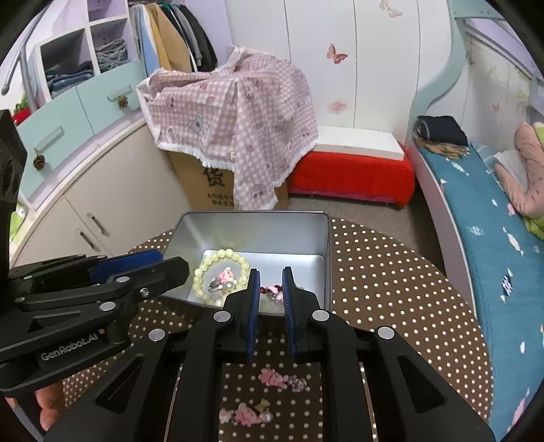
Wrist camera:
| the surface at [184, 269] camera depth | 12 cm |
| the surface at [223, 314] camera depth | 8 cm |
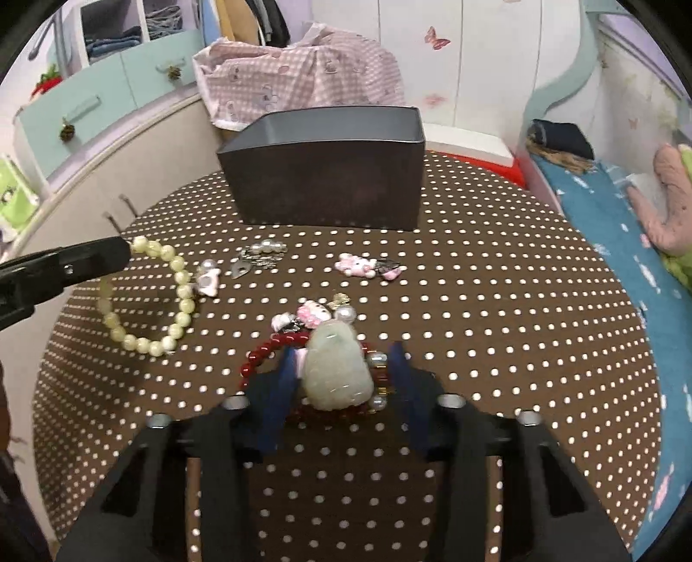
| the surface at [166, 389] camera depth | 13 cm |
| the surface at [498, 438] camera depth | 6 cm |
